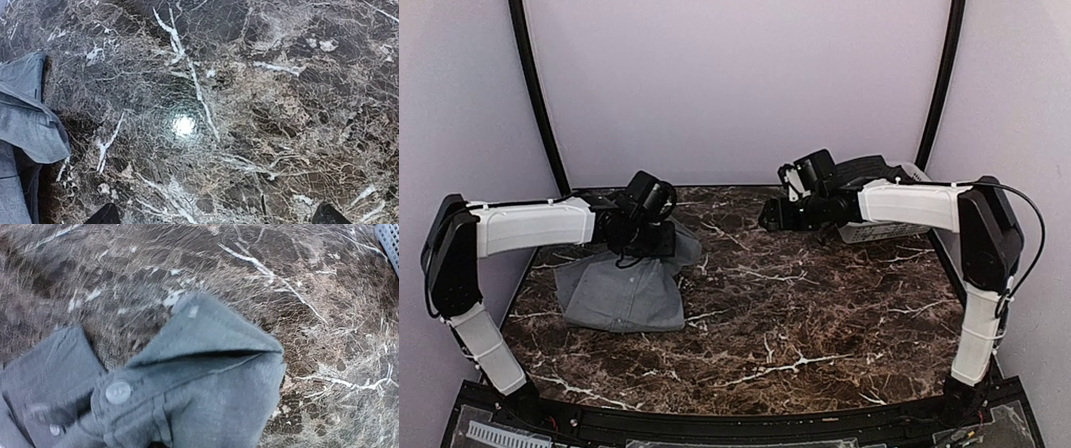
Seen from the wrist camera, the shirt seen at (6, 129) is offset from the fingertips by 19.2 cm to the left.
Along where the gripper points, the separation between its tips and the shirt seen at (6, 129) is 9.3 cm.
